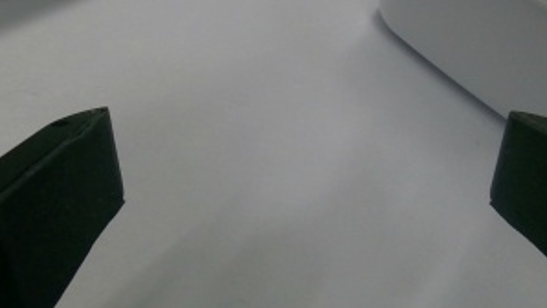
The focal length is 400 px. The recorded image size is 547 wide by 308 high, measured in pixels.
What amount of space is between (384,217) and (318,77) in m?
0.068

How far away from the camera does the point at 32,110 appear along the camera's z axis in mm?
153

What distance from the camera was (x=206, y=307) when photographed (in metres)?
0.123

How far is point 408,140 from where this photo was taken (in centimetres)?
16.2

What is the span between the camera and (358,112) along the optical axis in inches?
6.57

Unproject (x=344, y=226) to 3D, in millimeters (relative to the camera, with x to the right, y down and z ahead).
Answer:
(25, 25, 140)

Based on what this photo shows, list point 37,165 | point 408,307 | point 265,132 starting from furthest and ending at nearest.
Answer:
point 265,132 > point 408,307 > point 37,165

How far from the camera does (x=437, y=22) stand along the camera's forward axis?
0.167 metres

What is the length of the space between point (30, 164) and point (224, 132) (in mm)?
91

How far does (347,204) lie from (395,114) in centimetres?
4.9

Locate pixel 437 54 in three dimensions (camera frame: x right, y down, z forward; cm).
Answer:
(7.4, -4.5, 17.6)

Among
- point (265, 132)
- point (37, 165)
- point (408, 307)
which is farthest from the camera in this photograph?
point (265, 132)

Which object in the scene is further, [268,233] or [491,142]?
[491,142]

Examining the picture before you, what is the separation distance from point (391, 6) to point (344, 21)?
2.5 centimetres

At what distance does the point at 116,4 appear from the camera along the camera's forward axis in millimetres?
187

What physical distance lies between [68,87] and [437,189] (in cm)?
15.1

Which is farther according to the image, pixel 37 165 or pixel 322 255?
pixel 322 255

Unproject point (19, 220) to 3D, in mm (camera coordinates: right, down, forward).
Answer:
(-40, 10, 63)

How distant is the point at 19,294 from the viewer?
64 millimetres

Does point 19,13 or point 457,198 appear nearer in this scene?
point 457,198

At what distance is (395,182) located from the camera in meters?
0.151

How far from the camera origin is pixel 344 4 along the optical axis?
0.665ft
